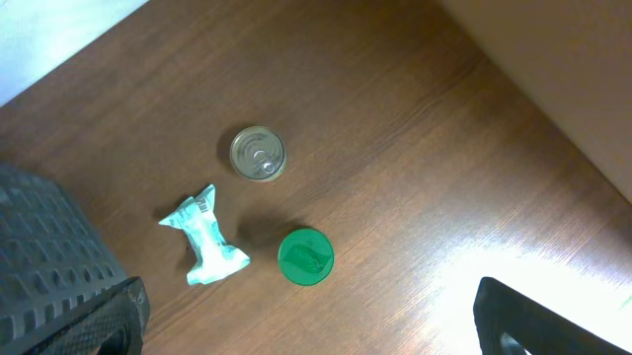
Input: The point at (288, 69): more than 0.2 metres from the lens or not? Return a boolean.
Output: True
Input: Work out how far the point at (451, 333) is from the camera's viewpoint. (Unit: m)
Output: About 0.438 metres
Input: Is the gap between the camera and the point at (521, 181) smaller than 0.3 metres? Return a boolean.
Output: False
Input: From this vantage point, how far off is the point at (140, 186)? (Unit: m)
Output: About 0.462 metres
Input: Say how far the point at (592, 62) is from the point at (609, 245). (Unit: m)
Output: About 0.265 metres
Input: distance camera the point at (609, 245)
(Unit: m)
Output: About 0.457 metres
Input: dist the point at (140, 186) to the point at (288, 69)? (Unit: m)
Output: About 0.279 metres
